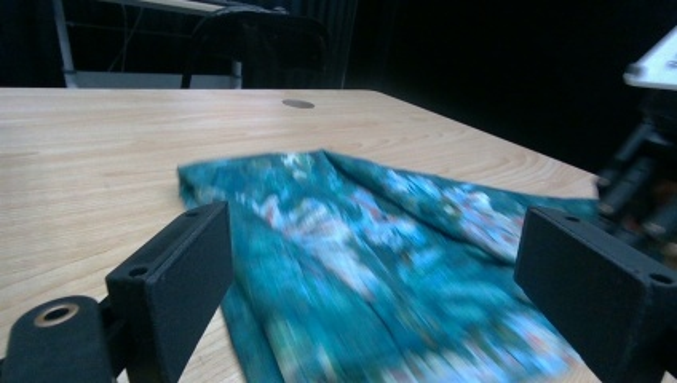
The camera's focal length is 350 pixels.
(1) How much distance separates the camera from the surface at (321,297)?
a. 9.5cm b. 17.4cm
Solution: b. 17.4cm
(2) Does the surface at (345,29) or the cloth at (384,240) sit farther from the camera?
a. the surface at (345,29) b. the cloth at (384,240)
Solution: a. the surface at (345,29)
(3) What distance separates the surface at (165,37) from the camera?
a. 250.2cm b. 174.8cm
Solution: b. 174.8cm
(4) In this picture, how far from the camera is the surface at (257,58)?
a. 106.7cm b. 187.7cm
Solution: a. 106.7cm
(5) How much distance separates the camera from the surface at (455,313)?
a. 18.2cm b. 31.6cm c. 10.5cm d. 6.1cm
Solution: a. 18.2cm
